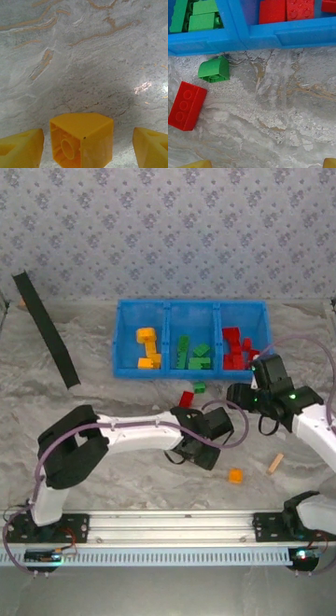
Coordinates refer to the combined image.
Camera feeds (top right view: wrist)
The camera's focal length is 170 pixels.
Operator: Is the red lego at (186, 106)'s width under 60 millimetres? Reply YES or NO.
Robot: YES
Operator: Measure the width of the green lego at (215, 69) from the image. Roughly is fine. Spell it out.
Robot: forty-three millimetres
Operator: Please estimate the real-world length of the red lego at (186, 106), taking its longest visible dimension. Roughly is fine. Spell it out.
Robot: sixty-four millimetres
